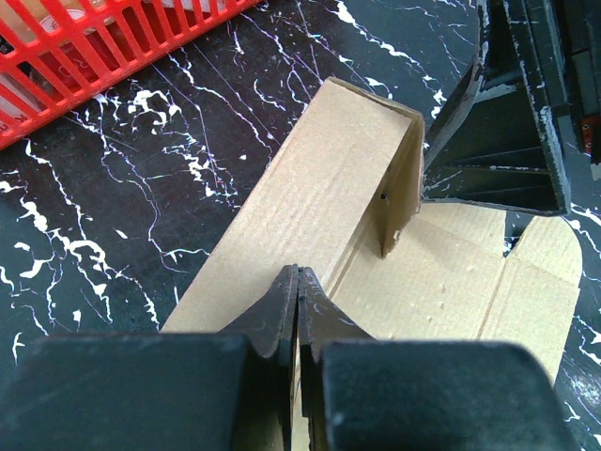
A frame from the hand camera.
> From where this photo was taken, how far away is the spot at column 40, row 15? Answer in a sentence.
The spot at column 40, row 15 sits about 22.4 centimeters away.
> Estimate how far from the lens the spot at column 115, row 206 is. Answer in a sentence.
That's 26.2 centimeters.
> Check whether the distance from the camera to the spot at column 75, row 111 exceeds 20 centimeters.
Yes.
> The spot at column 119, row 57 closer than 37 centimeters to the lens?
Yes.
> What's farther from the viewpoint: the spot at column 366, row 128 or the spot at column 98, row 185? Tell me briefly.
Farther: the spot at column 98, row 185
